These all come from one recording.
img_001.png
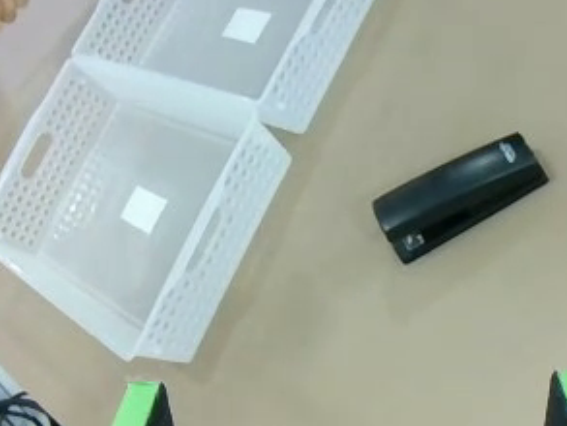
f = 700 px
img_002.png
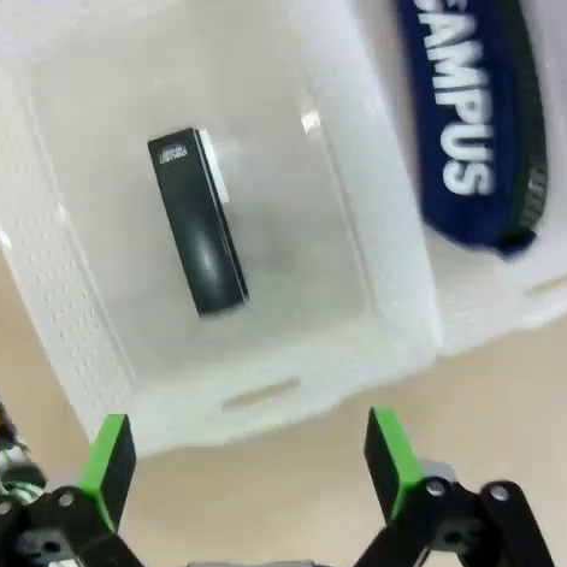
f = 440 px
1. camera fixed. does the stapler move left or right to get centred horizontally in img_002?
right
